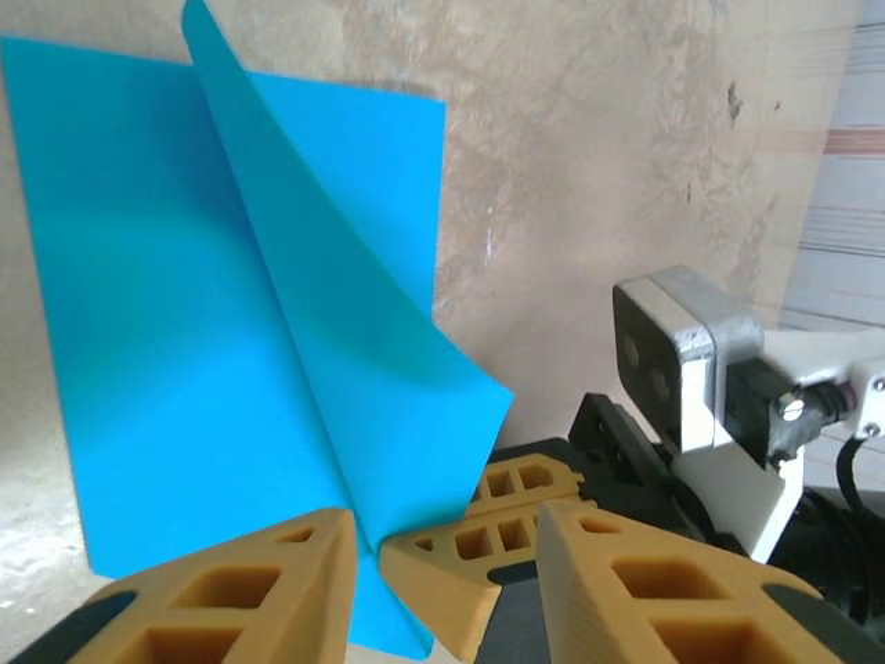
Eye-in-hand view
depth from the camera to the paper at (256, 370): 0.127 meters
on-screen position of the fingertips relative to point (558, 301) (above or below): below
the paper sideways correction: left: 0.044 meters
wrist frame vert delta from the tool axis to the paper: up: 0.008 meters
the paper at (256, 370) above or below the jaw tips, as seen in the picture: above
